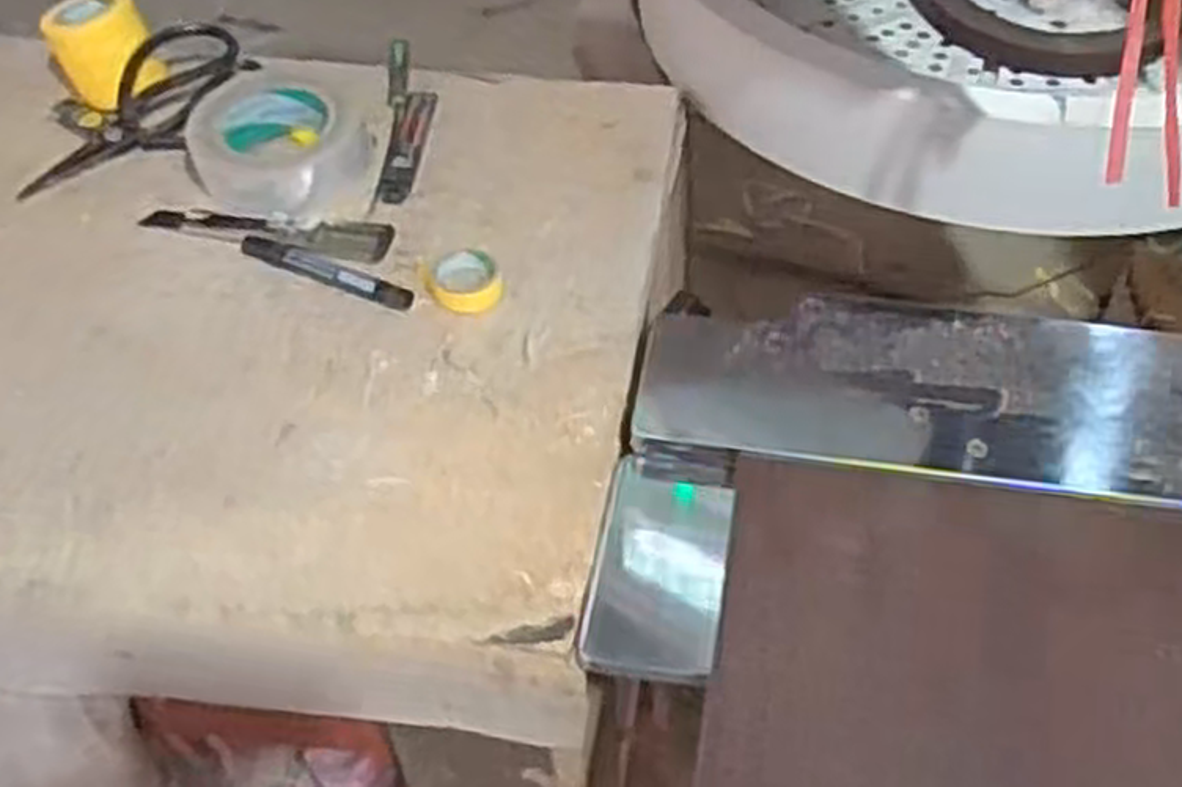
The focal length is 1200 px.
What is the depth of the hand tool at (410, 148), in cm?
89.5
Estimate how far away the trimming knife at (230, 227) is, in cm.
83.2
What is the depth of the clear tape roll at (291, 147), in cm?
87.2
